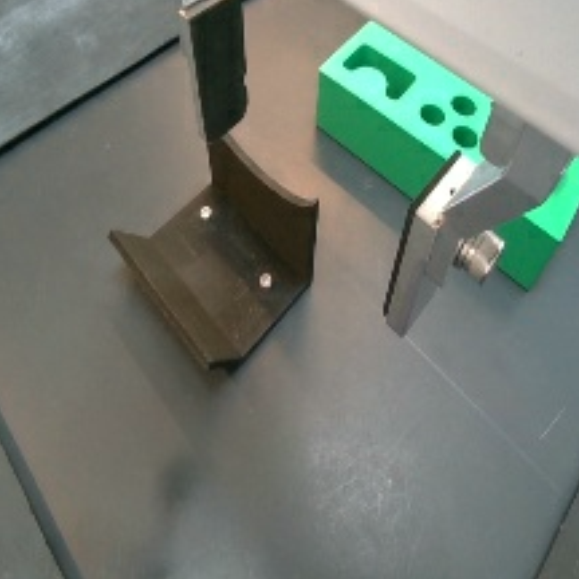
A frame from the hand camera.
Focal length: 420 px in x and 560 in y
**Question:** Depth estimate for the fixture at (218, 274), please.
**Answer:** Around 33.9 centimeters

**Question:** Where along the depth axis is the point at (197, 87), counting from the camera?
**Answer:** Around 15.2 centimeters

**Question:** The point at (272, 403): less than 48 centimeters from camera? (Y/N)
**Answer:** Y

